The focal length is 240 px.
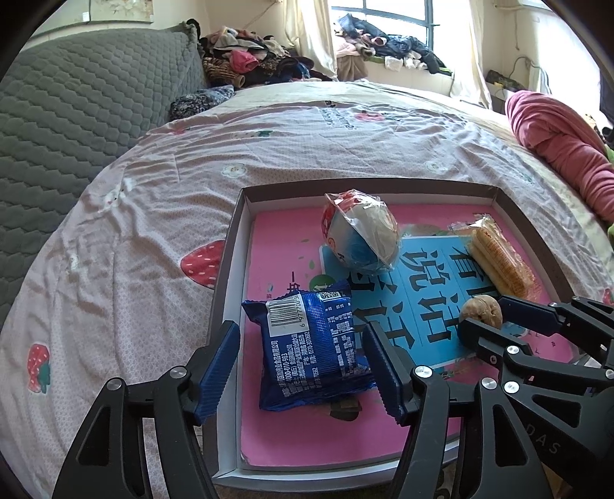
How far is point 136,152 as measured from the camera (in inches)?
16.25

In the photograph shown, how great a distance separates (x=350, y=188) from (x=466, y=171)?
8.26 inches

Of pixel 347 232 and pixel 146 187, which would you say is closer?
pixel 347 232

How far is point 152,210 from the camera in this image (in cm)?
25.3

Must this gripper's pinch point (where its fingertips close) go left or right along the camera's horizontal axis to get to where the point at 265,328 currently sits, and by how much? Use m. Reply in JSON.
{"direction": "left", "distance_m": 0.021}

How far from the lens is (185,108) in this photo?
72.5 cm

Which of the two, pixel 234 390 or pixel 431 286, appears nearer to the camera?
pixel 234 390

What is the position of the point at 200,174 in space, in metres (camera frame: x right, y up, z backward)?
(-0.144, 0.125, -0.294)

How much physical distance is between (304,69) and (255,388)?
6.244 ft

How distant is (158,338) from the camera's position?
0.151m

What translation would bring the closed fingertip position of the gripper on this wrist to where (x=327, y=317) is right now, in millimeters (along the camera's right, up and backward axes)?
(14, 4, 0)

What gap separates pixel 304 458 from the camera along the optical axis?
9.9 centimetres

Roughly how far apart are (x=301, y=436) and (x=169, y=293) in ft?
0.494

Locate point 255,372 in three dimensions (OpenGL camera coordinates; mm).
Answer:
(-30, -68, -134)

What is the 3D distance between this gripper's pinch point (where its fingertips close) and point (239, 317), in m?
0.051

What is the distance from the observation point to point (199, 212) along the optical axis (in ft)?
0.789

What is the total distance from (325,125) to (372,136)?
102 mm

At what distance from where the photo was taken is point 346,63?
1.658 metres

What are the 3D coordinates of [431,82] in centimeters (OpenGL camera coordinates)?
(143.0, 201.6, -177.6)

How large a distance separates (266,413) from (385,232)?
13.5 cm

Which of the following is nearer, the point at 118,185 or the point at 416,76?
the point at 118,185

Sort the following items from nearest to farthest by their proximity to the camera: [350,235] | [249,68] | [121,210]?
[350,235], [121,210], [249,68]

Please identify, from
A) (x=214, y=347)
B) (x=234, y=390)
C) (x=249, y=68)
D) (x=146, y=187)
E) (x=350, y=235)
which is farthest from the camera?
(x=249, y=68)

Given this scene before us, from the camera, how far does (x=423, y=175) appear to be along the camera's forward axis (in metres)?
0.266

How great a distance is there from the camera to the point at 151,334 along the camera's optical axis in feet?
0.500

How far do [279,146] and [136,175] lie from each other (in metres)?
0.268

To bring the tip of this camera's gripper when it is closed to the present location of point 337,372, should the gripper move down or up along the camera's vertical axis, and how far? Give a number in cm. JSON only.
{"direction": "down", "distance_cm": 2.2}
